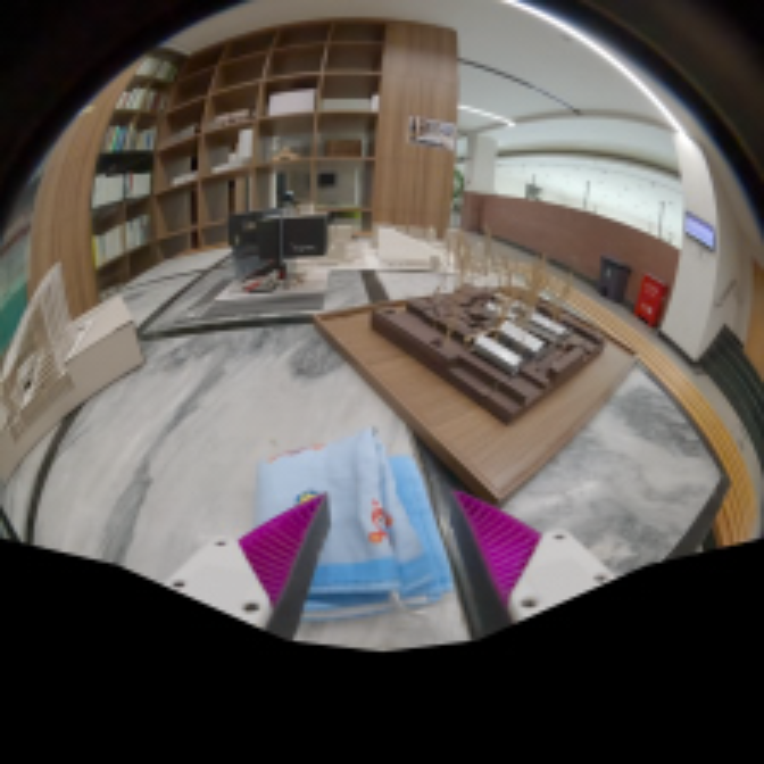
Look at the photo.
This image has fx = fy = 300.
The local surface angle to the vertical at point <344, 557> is 80°.
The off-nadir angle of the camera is 54°.
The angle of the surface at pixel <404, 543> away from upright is 76°.
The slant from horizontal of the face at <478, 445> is 1°.
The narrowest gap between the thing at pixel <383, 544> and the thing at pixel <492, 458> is 4.0 centimetres.
